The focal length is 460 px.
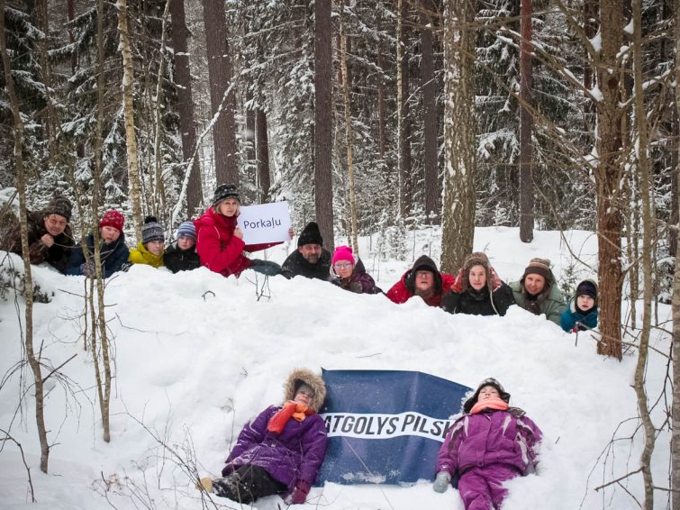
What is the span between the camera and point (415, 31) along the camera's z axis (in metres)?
16.2

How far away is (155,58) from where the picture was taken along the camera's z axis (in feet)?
36.0

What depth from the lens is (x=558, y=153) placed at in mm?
3594

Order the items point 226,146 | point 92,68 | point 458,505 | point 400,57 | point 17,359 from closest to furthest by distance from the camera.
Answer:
1. point 458,505
2. point 17,359
3. point 226,146
4. point 92,68
5. point 400,57

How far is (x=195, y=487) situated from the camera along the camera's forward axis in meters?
3.25

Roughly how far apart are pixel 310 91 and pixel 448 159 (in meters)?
6.95

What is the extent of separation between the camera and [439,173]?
657 inches

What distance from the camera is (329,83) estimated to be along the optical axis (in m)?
9.63

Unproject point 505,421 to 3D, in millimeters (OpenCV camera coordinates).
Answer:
(1253, 1254, 3464)

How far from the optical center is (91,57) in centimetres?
1175

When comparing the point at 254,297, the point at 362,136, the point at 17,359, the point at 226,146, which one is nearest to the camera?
the point at 17,359

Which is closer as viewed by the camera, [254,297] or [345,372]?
[345,372]

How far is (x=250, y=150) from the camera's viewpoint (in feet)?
62.3

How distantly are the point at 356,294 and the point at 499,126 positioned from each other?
11028 mm

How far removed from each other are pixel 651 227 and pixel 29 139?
32.7 feet

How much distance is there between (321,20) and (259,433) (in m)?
8.54

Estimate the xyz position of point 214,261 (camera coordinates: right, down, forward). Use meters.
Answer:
(-1.61, 0.09, 6.04)

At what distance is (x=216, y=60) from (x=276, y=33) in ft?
16.4

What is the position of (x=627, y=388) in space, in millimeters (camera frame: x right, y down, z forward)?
(2212, 1028, 3506)

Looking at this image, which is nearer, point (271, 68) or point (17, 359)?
point (17, 359)

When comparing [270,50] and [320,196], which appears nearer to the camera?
[320,196]

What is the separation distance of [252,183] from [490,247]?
9.16m

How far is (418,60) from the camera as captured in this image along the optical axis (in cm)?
1653
